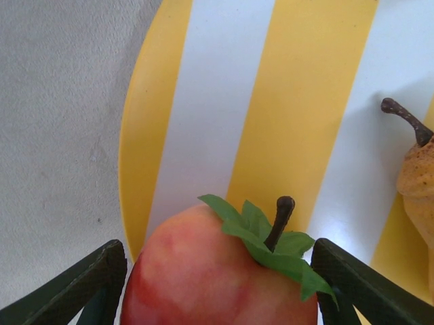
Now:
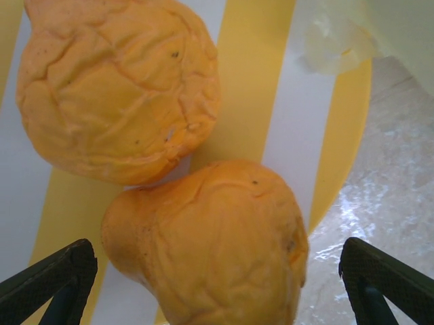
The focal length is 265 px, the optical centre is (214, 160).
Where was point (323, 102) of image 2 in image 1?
out of view
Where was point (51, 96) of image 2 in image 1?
moved
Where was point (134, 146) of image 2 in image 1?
moved
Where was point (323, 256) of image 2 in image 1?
out of view
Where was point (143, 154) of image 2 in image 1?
moved
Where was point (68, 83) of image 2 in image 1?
moved
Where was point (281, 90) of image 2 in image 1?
out of view
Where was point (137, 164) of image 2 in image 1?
moved
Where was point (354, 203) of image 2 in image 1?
out of view
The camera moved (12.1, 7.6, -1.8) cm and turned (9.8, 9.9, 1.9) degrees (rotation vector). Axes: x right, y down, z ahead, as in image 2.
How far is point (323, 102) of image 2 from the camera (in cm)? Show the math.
In image 1: out of view, so can't triangulate
Depth by eye ≈ 13.5 cm
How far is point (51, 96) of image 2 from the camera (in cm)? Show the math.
In image 1: it moved, so can't triangulate
Depth by eye ≈ 6.7 cm
